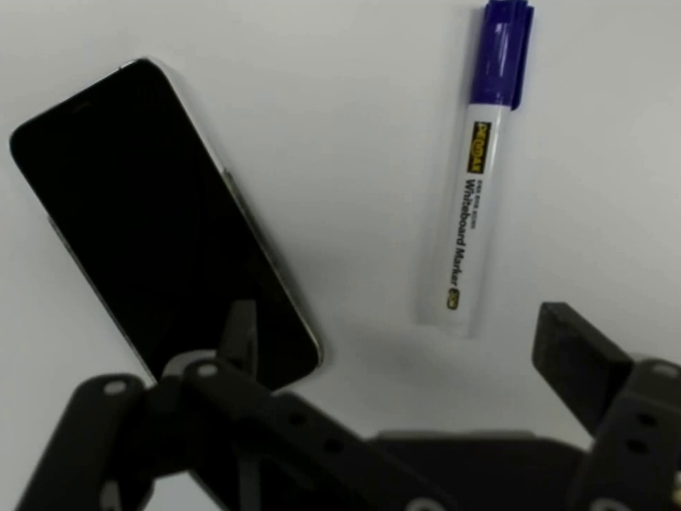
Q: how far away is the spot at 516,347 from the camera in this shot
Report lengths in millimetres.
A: 237 millimetres
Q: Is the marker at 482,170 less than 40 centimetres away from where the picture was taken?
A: yes
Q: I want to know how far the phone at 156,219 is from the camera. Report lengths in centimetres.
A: 20.8 centimetres
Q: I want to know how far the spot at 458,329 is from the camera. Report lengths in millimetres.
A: 233 millimetres
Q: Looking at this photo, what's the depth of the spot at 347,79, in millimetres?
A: 206 millimetres
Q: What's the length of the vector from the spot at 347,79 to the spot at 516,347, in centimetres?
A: 13.7 centimetres
